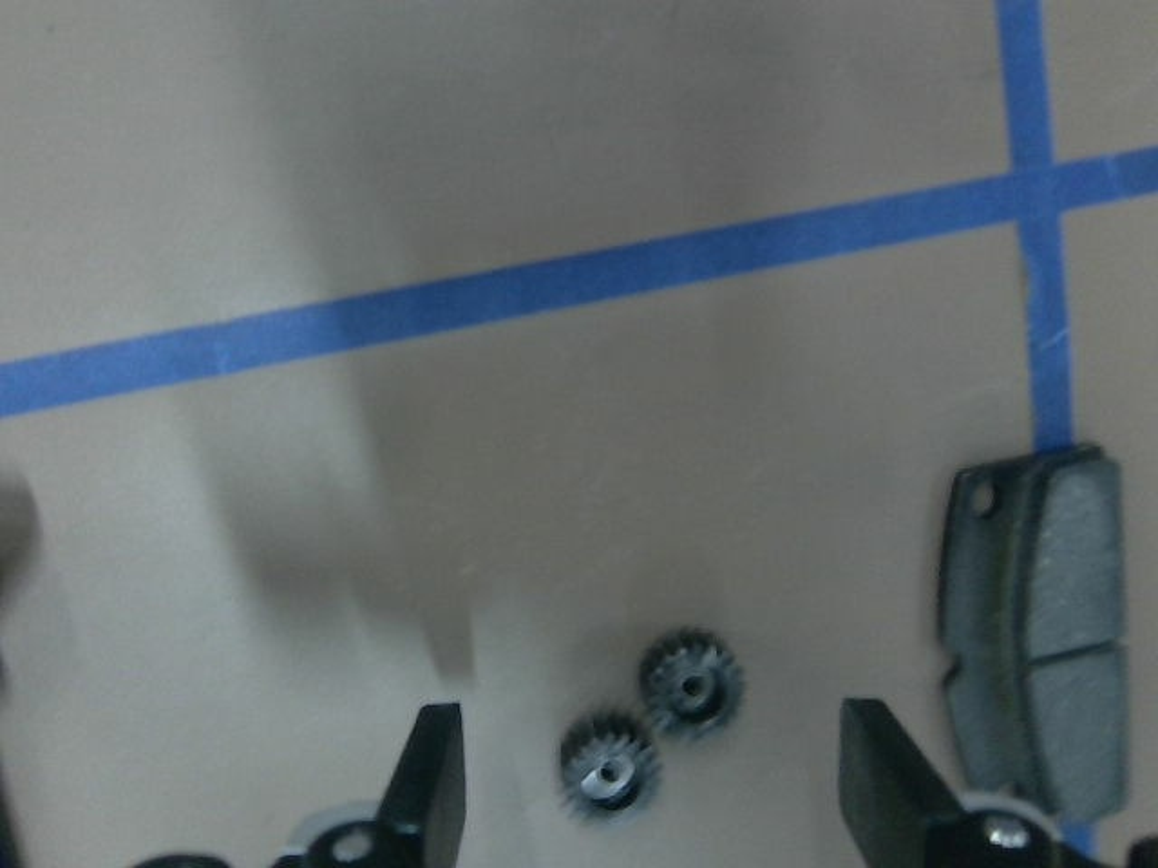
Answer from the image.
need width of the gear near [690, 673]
0.8 inches
